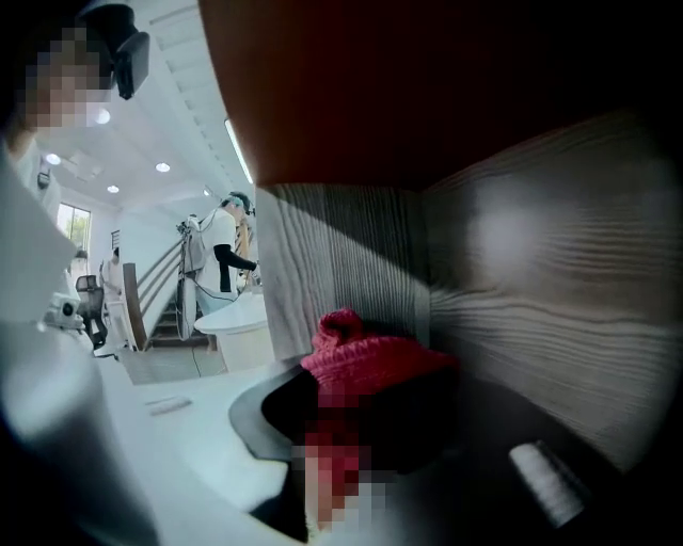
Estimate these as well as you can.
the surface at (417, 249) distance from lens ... 13 centimetres
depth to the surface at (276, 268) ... 10 centimetres
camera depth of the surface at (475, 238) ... 9 centimetres
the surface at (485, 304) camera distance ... 9 centimetres
